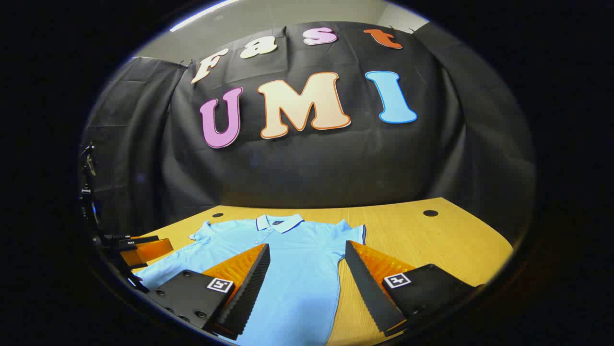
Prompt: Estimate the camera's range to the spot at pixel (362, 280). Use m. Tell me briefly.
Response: Approximately 0.084 m.

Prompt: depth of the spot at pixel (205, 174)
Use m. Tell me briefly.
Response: About 0.655 m from the camera.

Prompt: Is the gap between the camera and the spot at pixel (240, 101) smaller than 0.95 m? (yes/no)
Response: Yes.

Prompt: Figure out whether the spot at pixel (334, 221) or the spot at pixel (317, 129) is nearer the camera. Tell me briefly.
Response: Looks like the spot at pixel (334, 221).

